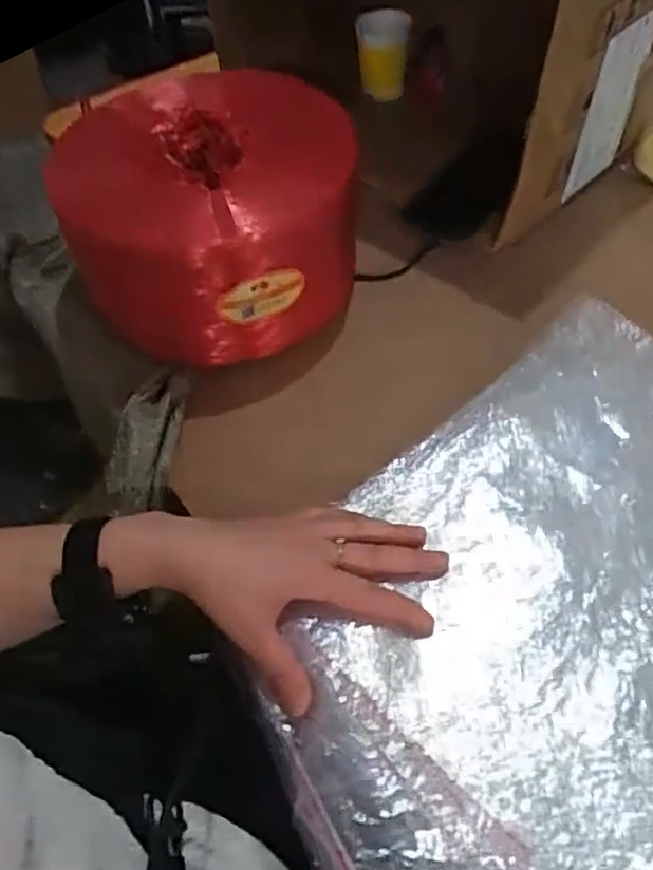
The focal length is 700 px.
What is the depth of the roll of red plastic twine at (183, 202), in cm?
61.8
